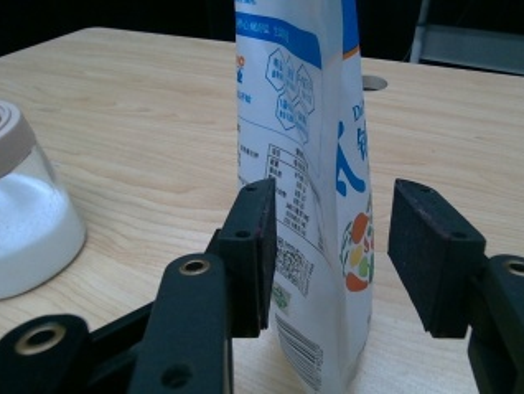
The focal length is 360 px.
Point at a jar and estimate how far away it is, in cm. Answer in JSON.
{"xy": [20, 226], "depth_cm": 19.5}
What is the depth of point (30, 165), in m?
0.195
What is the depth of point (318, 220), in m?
0.104
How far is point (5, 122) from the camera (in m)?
0.184
